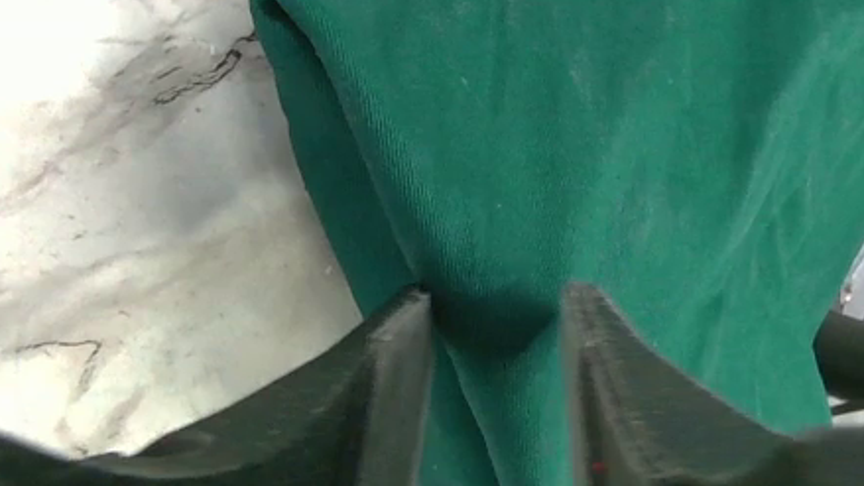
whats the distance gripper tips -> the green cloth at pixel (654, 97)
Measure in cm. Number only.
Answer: 7.2
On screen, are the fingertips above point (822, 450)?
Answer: yes
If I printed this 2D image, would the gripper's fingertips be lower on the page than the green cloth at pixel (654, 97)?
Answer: yes
